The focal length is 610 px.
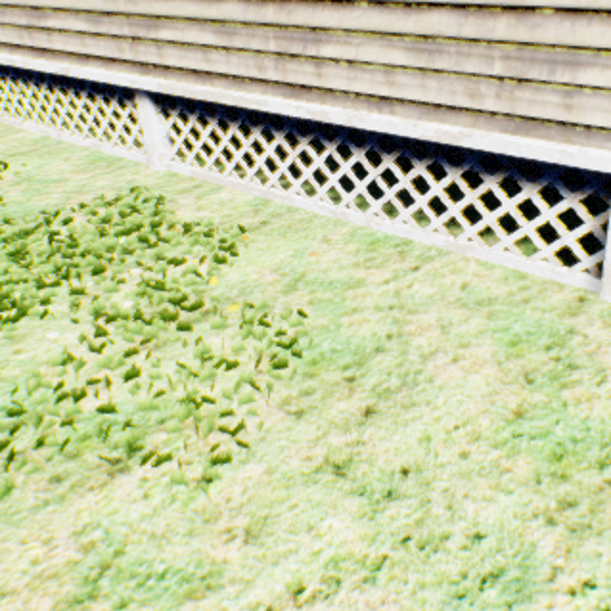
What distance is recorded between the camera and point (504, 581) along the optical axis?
2.70 metres

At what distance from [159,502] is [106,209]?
11.5ft

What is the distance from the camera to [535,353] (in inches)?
149

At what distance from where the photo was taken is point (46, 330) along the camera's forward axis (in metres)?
4.55

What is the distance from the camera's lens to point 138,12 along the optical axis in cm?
583

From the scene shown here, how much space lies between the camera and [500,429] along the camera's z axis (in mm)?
3332

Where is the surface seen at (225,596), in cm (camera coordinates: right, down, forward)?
(-31, 114, 283)

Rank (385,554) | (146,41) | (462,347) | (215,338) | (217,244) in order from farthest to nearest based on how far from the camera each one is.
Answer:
(146,41) → (217,244) → (215,338) → (462,347) → (385,554)

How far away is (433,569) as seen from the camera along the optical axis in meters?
2.79

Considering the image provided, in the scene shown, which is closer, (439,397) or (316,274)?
(439,397)

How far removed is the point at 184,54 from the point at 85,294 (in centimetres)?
248

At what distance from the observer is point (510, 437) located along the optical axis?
328cm

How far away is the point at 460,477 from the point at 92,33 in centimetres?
593

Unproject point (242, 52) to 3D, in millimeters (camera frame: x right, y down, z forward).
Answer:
(-564, -2246, 5189)

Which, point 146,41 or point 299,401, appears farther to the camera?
point 146,41

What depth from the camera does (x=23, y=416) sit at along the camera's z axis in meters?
3.86

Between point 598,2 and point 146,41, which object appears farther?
point 146,41

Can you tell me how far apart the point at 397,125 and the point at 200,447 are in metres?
2.54

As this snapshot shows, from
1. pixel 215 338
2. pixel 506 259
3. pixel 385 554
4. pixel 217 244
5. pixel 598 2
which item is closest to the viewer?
pixel 385 554

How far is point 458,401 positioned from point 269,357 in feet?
3.99

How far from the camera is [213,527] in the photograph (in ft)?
10.2

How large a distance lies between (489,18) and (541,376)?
2.26 metres

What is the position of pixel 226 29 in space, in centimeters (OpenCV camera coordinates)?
(-70, -245, 517)
